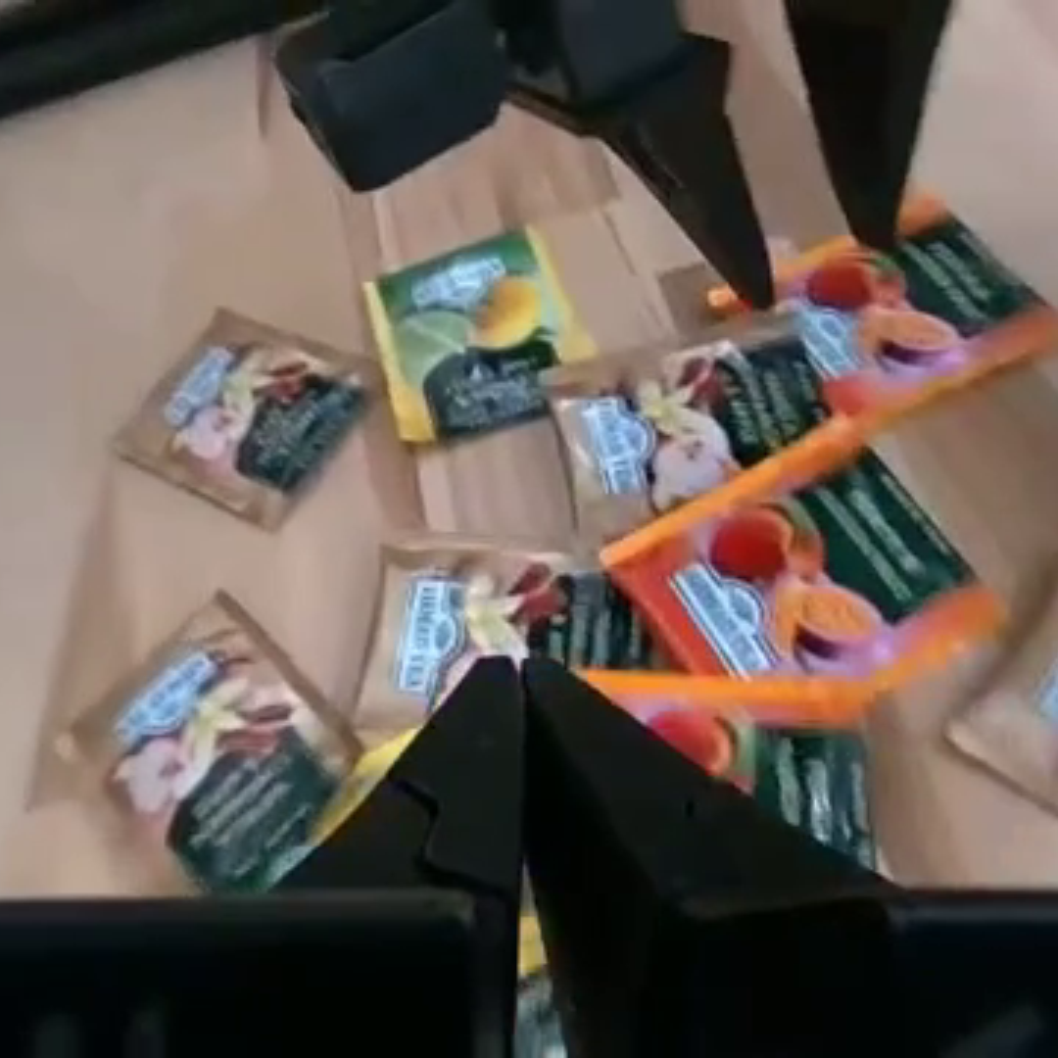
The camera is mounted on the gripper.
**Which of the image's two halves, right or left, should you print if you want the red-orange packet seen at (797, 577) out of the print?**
left

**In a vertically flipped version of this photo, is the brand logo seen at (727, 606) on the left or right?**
right

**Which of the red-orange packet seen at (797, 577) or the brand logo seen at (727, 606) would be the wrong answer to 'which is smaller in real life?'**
the red-orange packet

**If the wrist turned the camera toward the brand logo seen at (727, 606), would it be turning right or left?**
right

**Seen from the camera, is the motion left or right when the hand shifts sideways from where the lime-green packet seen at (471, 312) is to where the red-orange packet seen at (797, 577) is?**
right

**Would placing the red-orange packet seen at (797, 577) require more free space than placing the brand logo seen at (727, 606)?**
yes

